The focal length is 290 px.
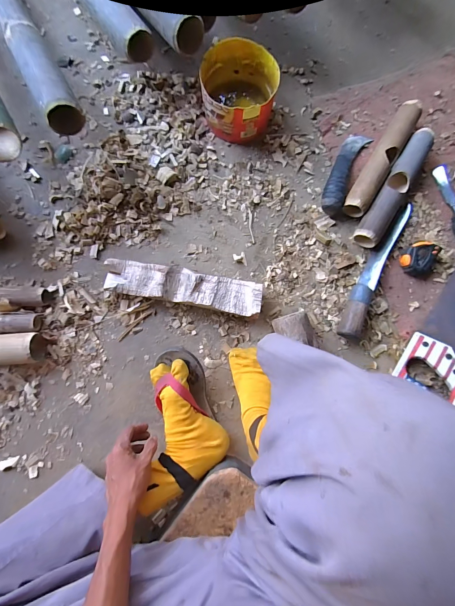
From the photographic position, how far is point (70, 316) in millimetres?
567

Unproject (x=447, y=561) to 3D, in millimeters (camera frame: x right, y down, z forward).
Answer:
(76, 89, 99)

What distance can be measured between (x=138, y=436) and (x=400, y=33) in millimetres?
1050

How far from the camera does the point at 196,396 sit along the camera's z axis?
1.821ft

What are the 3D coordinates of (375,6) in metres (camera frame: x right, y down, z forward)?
(0.354, -0.709, 0.684)

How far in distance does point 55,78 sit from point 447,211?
781 mm

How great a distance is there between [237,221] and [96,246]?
0.987 feet

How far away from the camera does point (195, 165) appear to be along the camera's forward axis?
2.029 feet

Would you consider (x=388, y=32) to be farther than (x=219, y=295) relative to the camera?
Yes

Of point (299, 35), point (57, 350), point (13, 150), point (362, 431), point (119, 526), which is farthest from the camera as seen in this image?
point (299, 35)

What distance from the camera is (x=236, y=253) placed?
0.610m

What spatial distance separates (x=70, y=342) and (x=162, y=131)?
0.487 meters

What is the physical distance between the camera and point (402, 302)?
1.959 ft

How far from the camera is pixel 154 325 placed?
0.591 metres

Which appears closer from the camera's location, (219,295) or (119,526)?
(119,526)

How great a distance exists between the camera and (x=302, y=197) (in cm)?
62.8

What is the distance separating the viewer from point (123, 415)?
56.7cm

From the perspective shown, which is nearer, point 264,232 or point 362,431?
point 362,431

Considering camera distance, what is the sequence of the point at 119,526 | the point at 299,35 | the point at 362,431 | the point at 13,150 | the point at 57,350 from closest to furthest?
the point at 362,431
the point at 119,526
the point at 13,150
the point at 57,350
the point at 299,35

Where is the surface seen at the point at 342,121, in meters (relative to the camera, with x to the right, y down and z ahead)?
(0.259, -0.410, 0.644)

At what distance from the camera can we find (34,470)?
0.548m

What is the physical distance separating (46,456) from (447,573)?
65.4cm

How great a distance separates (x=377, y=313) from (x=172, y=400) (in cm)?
44.4
